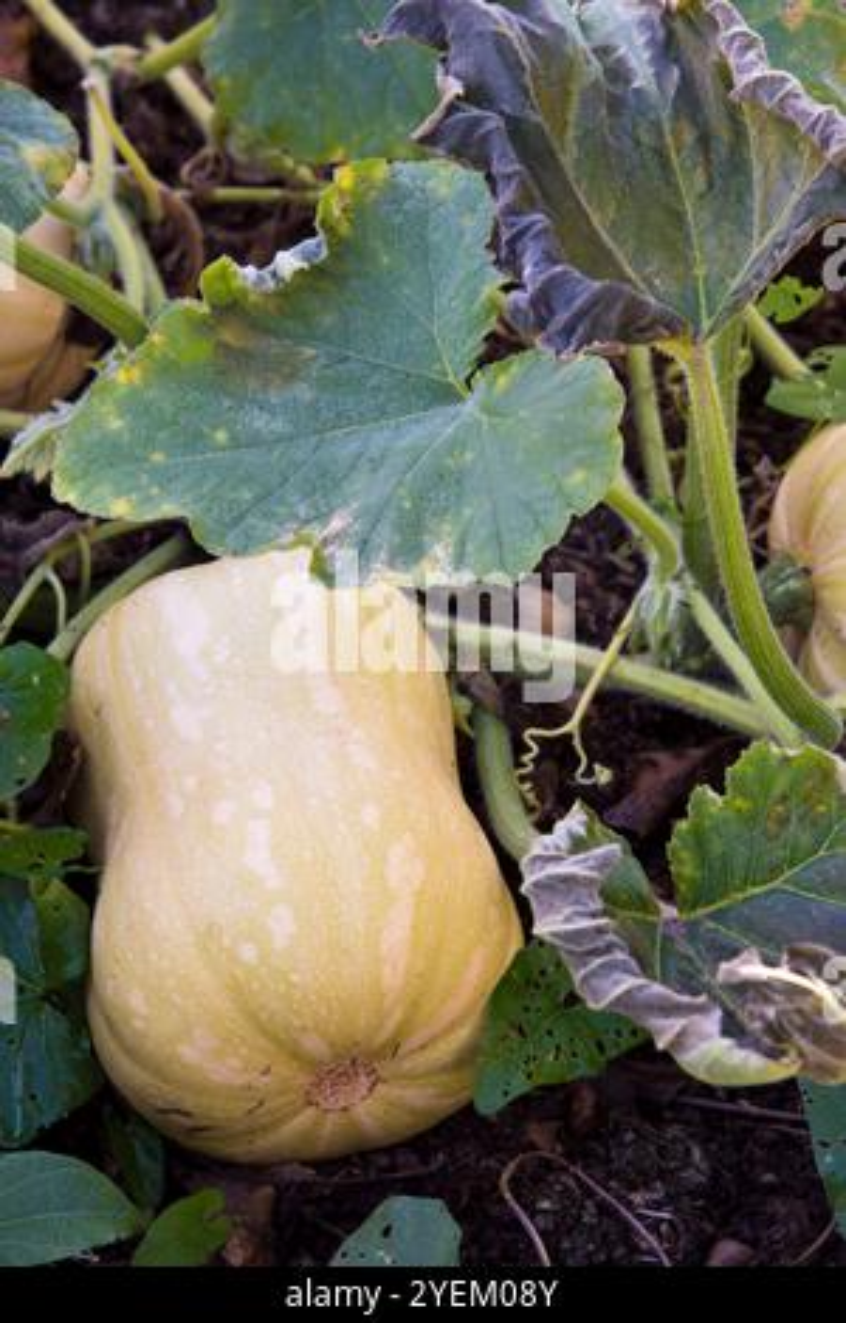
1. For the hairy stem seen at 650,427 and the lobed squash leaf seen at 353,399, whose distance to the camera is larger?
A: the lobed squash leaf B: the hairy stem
B
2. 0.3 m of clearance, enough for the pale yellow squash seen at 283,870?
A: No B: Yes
B
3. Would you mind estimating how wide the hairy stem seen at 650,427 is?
0.01 m
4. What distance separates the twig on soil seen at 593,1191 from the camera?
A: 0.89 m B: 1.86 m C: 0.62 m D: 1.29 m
D
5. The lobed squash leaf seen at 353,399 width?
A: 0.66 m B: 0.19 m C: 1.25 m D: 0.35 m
B
